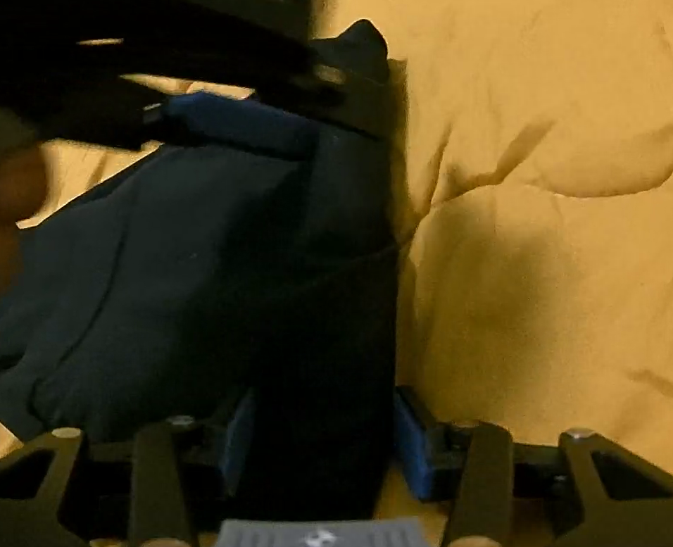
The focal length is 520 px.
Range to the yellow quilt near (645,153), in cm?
roughly 14.7 cm
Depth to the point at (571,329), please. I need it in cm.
roughly 13.8 cm
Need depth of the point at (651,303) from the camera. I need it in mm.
roughly 126 mm
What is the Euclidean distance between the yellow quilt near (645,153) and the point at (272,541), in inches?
roughly 6.2 in
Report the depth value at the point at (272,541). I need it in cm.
roughly 6.0 cm
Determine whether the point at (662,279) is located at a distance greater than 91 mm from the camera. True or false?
true
